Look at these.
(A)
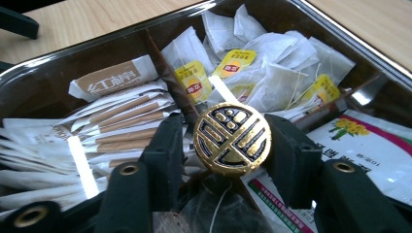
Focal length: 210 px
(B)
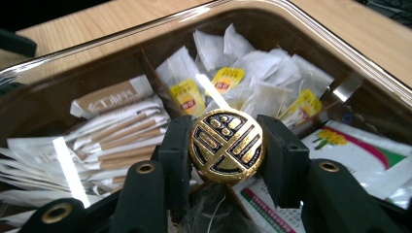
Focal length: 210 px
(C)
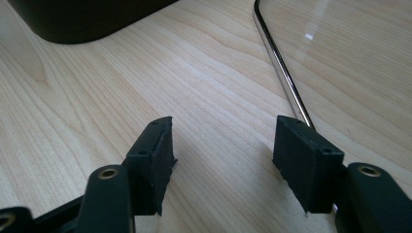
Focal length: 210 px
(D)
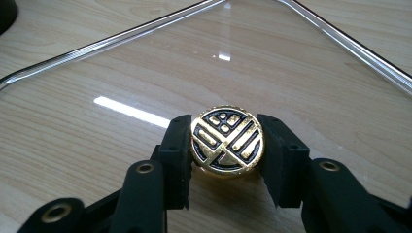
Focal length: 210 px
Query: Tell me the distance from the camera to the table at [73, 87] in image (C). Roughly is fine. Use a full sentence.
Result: The table at [73, 87] in image (C) lies at roughly 13 cm from the camera.
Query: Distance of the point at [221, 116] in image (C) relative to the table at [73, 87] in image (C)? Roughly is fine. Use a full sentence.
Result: A straight line from the table at [73, 87] in image (C) to the point at [221, 116] in image (C) would be 10 cm long.
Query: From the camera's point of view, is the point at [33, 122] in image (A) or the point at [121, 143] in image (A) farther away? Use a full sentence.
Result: Measured from the camera, the farther of the point at [121, 143] in image (A) and the point at [33, 122] in image (A) is the point at [33, 122] in image (A).
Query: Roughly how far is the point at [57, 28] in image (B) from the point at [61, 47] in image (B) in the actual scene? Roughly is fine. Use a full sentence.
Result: The actual distance between the point at [57, 28] in image (B) and the point at [61, 47] in image (B) is close to 5 cm.
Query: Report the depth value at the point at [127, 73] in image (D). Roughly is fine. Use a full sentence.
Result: Relative to the camera, the point at [127, 73] in image (D) sits at a depth of 15 cm.
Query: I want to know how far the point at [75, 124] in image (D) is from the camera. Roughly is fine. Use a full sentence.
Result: Along the camera's viewing axis, the point at [75, 124] in image (D) is 13 cm out.
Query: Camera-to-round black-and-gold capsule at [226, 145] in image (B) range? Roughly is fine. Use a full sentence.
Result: Relative to the camera, the round black-and-gold capsule at [226, 145] in image (B) sits at a depth of 9 cm.
